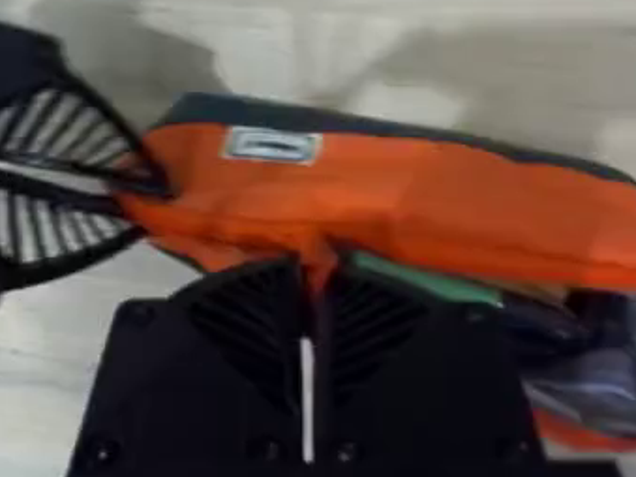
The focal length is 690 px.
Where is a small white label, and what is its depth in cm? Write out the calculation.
Location: (252, 143)
Endpoints: (226, 141), (320, 149)
Span in pixels = √((320 − 226)² + (149 − 141)²) = 94 px
Actual span ≈ 3.8 cm
Depth = focal length × actual span / span in pixels = 690 × 3.8 / 94 = 27.9 cm
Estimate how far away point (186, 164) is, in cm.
27.0
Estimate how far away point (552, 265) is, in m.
0.226
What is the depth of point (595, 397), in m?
0.259
